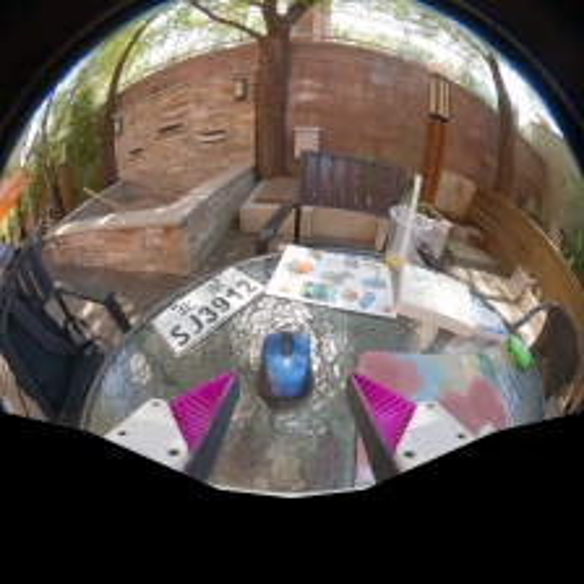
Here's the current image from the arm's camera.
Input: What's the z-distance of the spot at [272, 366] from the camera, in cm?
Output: 23.1
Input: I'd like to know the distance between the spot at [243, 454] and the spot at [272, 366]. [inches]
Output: 4.0
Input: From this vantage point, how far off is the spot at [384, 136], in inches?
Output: 91.5
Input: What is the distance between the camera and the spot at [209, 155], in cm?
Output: 254.7
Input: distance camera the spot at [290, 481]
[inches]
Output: 6.3
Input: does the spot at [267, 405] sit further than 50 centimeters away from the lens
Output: Nope.
